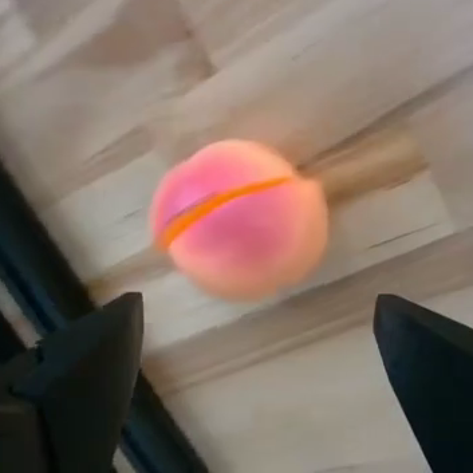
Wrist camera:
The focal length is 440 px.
1. How far away from the fingertips is the orange-pink peach in centimeters? Number only.
3.1
